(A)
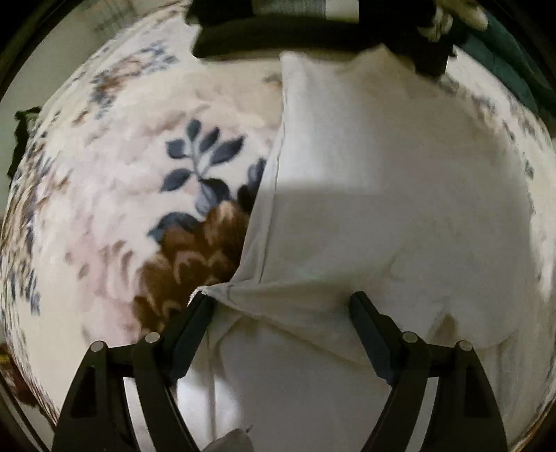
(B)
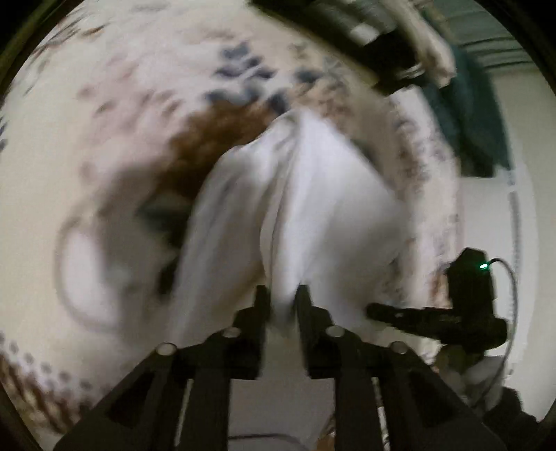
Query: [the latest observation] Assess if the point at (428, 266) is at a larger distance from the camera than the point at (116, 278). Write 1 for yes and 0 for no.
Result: 1
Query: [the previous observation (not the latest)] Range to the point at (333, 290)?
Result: 0.100 meters.
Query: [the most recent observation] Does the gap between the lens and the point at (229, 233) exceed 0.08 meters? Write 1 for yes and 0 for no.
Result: 1
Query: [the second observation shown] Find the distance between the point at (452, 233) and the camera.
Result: Roughly 0.543 meters from the viewpoint.
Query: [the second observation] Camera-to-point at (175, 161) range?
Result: Depth: 0.137 meters.
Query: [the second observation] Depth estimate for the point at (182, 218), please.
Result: Its depth is about 0.145 meters.
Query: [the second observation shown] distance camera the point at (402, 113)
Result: That's 0.362 meters.
